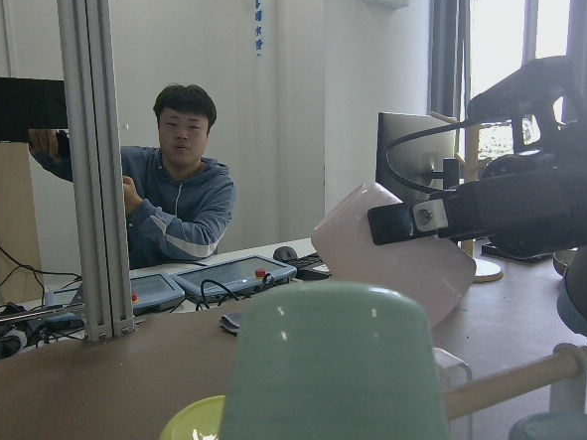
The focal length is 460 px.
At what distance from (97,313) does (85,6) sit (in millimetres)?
423

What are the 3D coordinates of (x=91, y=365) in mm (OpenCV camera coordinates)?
(-265, 191, 605)

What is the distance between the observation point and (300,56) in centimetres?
246.2

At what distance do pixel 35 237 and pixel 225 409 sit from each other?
1172 millimetres

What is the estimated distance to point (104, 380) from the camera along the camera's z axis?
56.5 centimetres

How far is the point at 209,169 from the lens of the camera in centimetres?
159.7

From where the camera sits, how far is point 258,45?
2.599 meters

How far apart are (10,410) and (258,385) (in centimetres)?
48.9

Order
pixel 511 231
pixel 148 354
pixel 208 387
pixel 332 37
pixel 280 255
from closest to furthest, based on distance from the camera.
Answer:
pixel 511 231 < pixel 208 387 < pixel 148 354 < pixel 280 255 < pixel 332 37

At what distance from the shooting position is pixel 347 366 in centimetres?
14.4

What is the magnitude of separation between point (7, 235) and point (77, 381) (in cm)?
71.3

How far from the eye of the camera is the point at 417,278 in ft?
0.900

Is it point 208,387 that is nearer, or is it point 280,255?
point 208,387

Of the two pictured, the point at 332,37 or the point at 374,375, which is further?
the point at 332,37

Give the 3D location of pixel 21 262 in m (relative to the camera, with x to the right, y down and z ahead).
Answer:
(-0.672, 0.106, 1.134)

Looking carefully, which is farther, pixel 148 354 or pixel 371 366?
pixel 148 354

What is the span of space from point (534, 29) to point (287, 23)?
151.0cm

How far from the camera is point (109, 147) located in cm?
64.6

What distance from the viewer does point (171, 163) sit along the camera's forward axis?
5.025 ft

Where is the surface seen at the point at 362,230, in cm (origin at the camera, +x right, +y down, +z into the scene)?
(4.2, 0.7, 28.5)

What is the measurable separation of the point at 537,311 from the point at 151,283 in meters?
0.882

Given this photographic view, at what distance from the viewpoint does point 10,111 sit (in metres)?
1.085

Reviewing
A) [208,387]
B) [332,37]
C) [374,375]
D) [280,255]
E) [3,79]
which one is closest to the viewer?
[374,375]
